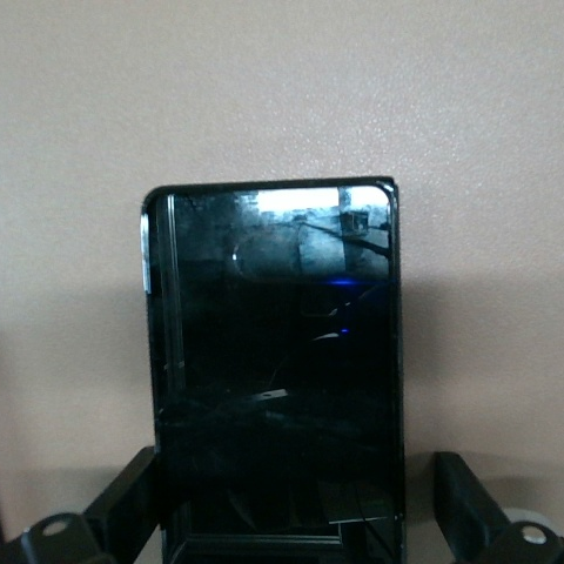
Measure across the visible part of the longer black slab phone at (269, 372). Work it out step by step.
Real size ≈ 6.7 cm
Opposite edges: (152, 375), (399, 370)
Apparent size = √((399 - 152)² + (375 - 370)²) = 247 px
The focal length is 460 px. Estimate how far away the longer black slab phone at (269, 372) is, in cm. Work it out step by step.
Distance from the camera = focal length · real size / apparent size = 460 · 6.7 / 247 = 12.5 cm
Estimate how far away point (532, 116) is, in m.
0.127
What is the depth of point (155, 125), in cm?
13.1
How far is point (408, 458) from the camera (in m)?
0.138
